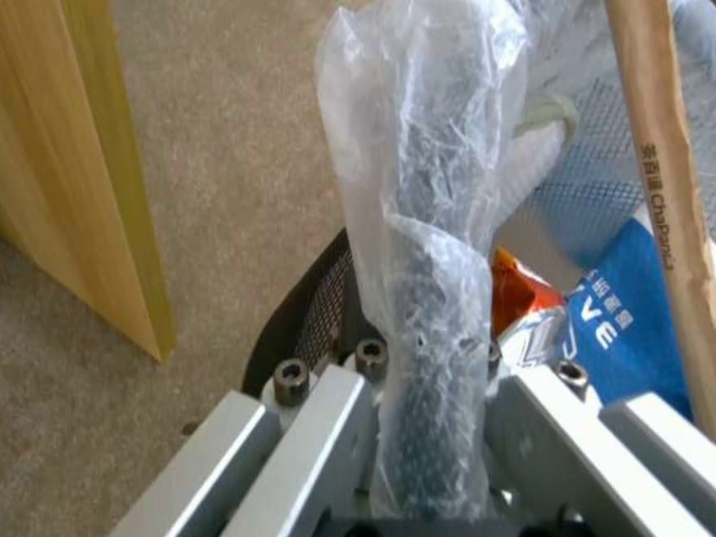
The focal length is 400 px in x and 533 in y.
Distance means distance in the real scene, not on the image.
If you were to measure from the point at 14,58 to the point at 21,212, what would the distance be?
0.630 ft

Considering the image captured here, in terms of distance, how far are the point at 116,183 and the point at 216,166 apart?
327 millimetres

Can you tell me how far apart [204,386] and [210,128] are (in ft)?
0.999

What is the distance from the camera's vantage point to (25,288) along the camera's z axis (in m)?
0.438

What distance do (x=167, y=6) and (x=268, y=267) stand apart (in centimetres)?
43.4

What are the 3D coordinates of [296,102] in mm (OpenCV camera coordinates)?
(-105, -212, 677)

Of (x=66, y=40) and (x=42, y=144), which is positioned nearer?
(x=66, y=40)

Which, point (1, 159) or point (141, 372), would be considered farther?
point (141, 372)

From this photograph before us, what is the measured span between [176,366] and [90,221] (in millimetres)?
182

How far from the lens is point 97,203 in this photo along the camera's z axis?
280mm

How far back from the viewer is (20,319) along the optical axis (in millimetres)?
424

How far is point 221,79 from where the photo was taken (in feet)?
2.135

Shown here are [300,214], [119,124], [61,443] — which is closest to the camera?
[119,124]

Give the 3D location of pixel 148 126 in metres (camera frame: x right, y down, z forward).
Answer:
(-0.301, -0.153, 0.571)

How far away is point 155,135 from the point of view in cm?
56.8

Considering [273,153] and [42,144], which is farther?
[273,153]

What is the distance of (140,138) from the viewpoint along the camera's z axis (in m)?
0.560

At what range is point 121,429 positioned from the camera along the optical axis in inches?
16.07

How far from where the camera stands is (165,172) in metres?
0.547

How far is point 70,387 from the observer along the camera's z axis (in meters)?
0.411

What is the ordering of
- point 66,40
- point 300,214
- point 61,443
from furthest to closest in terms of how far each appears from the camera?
point 300,214, point 61,443, point 66,40

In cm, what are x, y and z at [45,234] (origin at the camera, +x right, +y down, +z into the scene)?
(-29.1, -2.4, 37.2)

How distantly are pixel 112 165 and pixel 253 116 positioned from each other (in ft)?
1.343
